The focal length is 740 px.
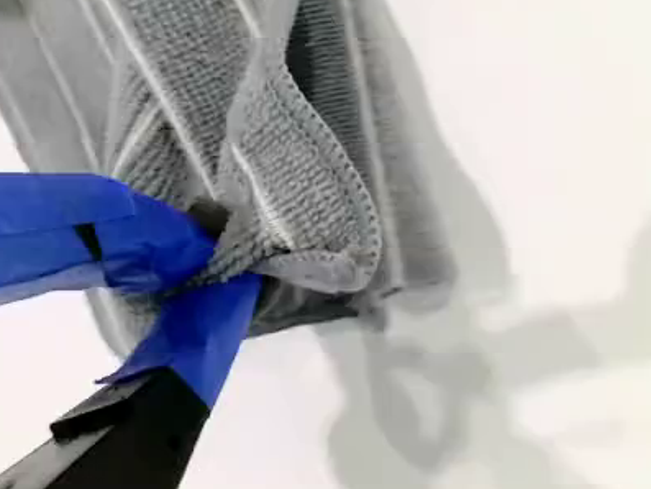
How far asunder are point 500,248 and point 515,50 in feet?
0.173

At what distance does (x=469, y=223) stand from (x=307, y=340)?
0.205 feet

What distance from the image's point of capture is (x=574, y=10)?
181mm

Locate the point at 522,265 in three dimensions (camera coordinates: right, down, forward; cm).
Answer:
(5.3, 0.5, 20.2)

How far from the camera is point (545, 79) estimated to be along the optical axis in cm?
18.8

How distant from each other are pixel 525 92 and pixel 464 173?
0.026 metres

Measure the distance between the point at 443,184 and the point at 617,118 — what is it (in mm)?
46

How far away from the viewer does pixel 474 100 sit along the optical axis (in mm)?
195

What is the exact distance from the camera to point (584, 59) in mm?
183

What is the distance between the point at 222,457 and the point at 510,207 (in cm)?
13.2

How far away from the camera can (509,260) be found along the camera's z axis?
0.666 ft

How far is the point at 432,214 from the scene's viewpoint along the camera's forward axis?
0.202m

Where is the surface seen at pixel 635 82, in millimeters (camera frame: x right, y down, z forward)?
(75, -39, 180)

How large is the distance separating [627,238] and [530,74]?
0.048 m

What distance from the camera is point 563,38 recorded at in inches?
7.22

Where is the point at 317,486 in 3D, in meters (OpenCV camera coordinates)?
(-0.003, 0.079, 0.249)

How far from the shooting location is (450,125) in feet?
0.654

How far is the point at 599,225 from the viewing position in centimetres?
19.2
